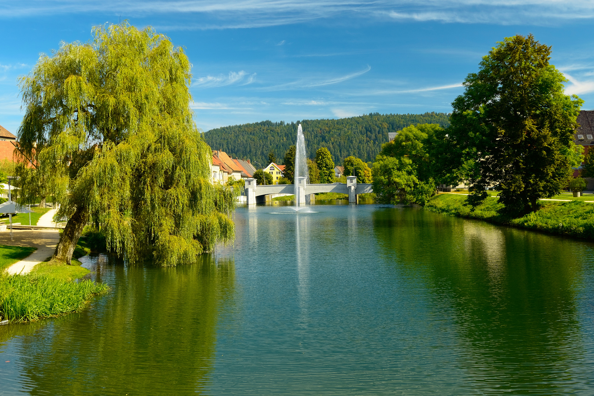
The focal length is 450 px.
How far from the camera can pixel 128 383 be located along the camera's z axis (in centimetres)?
953

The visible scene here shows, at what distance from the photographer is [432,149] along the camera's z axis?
40219mm

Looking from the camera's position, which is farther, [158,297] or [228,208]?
[228,208]

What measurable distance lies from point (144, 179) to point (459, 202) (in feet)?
130

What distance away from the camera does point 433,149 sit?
1555 inches

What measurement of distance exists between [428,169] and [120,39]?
4695 cm

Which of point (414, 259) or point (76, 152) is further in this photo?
point (414, 259)

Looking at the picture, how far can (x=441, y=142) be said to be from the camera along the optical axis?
128 ft

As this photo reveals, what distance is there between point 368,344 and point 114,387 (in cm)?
597

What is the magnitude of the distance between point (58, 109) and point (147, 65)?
4.47 m

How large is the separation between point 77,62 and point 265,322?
1378cm

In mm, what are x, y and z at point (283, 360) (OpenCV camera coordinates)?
(-311, 3787, 10555)

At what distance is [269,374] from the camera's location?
32.3 feet

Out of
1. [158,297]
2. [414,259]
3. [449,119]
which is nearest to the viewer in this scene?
[158,297]

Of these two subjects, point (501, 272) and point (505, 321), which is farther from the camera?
point (501, 272)

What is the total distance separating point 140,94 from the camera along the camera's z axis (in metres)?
19.6

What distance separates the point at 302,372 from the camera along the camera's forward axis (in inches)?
390

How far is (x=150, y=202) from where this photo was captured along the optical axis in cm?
2022

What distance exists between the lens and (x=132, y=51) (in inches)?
800

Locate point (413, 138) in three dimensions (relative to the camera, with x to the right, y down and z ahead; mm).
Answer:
(16431, -8436, 64312)

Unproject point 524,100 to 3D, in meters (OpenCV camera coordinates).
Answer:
(16.39, -7.05, 32.78)

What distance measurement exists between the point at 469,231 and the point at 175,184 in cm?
2278

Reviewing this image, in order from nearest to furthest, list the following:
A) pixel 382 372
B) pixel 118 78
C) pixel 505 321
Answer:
pixel 382 372 → pixel 505 321 → pixel 118 78
